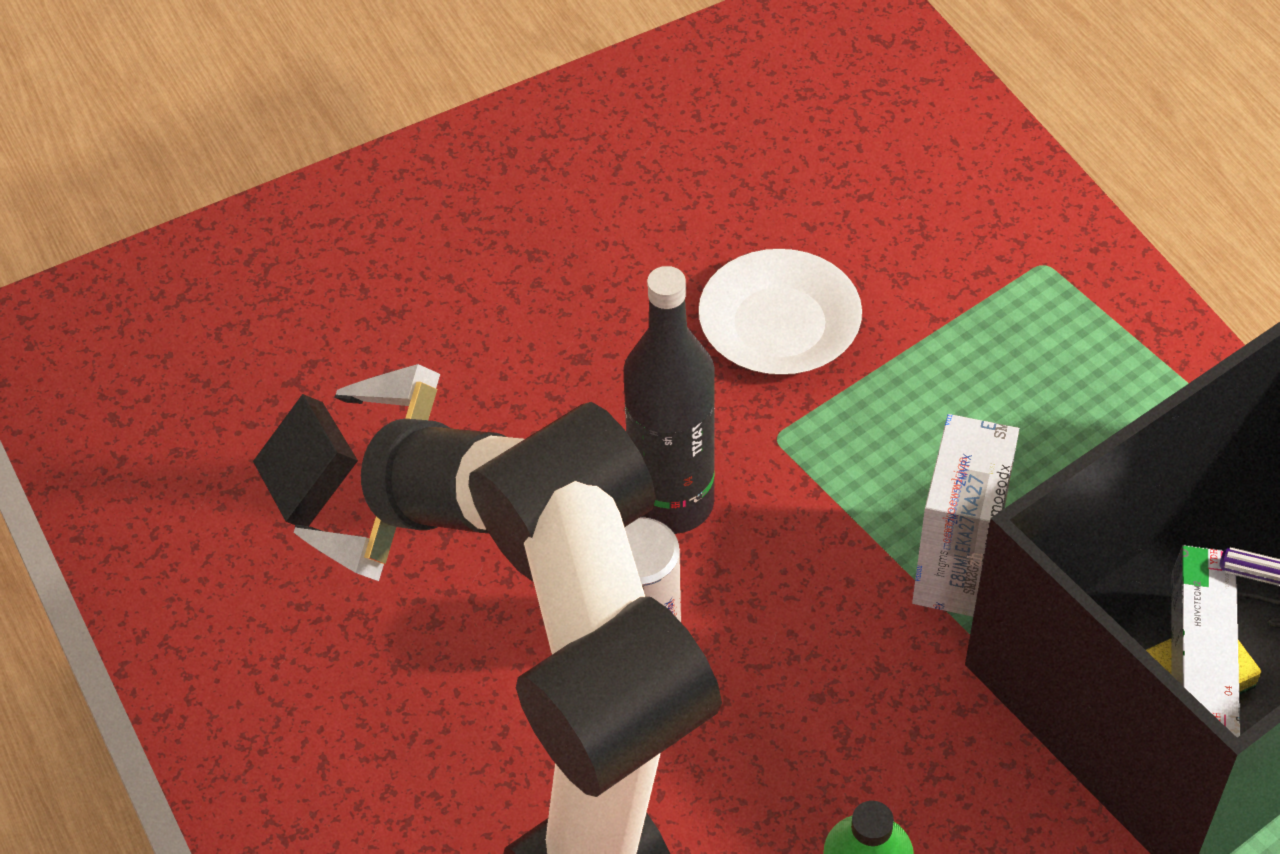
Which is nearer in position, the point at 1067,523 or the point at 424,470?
the point at 424,470

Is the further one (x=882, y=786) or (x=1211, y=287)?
(x=1211, y=287)

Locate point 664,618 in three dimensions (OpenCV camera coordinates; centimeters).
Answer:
(1.4, 11.2, 130.6)

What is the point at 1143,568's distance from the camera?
1.942 metres

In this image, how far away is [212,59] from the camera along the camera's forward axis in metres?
3.312

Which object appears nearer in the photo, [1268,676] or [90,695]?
[90,695]

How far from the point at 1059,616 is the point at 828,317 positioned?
0.502 metres

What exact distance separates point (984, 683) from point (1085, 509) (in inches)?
7.17

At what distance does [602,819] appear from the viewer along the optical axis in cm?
142.1

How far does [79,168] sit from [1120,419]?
172.5 centimetres

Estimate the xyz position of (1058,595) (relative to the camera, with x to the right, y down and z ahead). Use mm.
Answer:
(317, 128, 1689)

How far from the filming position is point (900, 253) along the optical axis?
2171mm

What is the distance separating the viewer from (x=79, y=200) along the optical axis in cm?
314.7

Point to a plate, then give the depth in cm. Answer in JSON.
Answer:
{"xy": [780, 311], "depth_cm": 212.6}

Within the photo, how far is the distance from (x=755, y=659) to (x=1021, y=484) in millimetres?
302

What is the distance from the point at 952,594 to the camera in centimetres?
190.1

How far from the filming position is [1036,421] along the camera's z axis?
204.4cm

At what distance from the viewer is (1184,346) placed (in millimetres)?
2093
